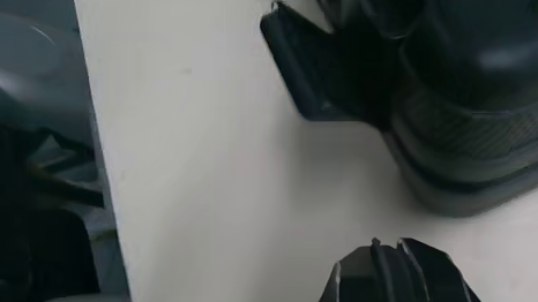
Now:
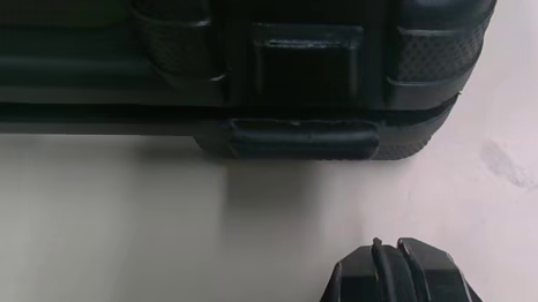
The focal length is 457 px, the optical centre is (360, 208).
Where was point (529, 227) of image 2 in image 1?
out of view
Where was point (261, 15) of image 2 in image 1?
moved
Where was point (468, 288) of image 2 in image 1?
on the gripper
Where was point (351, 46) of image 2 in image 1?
moved
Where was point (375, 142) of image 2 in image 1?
moved
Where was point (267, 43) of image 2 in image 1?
moved
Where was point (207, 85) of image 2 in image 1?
moved
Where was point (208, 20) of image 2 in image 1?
moved
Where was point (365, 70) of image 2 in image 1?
moved
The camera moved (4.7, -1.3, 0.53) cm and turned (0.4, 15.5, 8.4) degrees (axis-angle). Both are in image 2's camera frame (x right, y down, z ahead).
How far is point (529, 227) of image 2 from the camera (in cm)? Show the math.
Same point in image 1: out of view, so can't triangulate
Depth ≈ 12.6 cm
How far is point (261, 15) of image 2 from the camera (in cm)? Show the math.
Same point in image 1: it moved, so can't triangulate
Depth ≈ 7.0 cm
